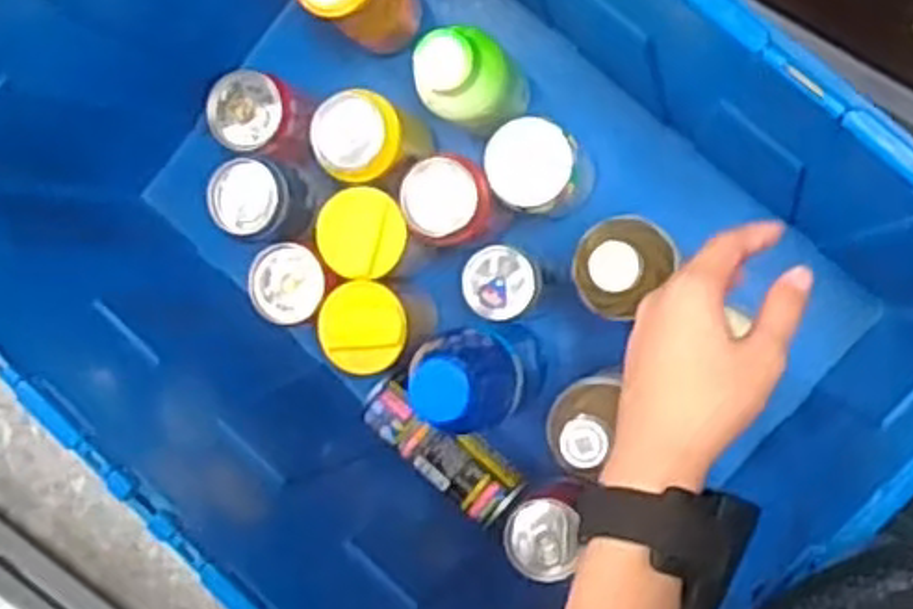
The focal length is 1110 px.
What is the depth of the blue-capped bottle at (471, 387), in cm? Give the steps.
Edge pixels: (404, 379), (540, 378)
Real size ~ 9.2 cm
Size in pixels = sqrt((540 - 404)**2 + (379 - 378)**2) = 136 px
Distance from the camera = focal length * real size / size in pixels = 1110 * 9.2 / 136 = 75.1 cm
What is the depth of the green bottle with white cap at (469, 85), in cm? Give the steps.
Edge pixels: (412, 78), (523, 78)
Real size ~ 7.9 cm
Size in pixels = 523 - 412 = 111 px
Distance from the camera = focal length * real size / size in pixels = 1110 * 7.9 / 111 = 79.0 cm
